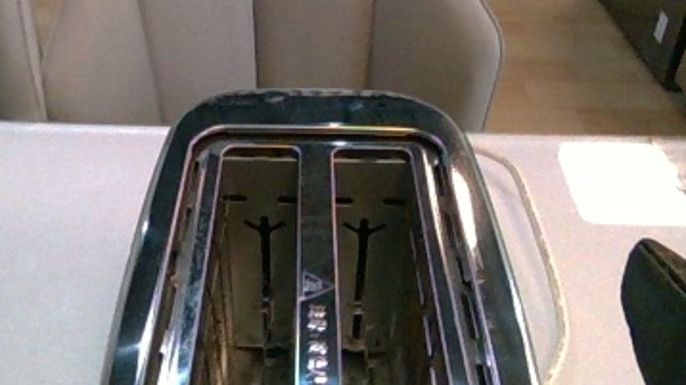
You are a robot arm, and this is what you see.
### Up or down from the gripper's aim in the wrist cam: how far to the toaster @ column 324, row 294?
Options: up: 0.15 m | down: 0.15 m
down: 0.15 m

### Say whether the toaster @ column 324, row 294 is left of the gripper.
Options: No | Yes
No

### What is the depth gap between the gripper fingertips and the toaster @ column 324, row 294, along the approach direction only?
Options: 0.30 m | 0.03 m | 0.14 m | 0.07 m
0.14 m

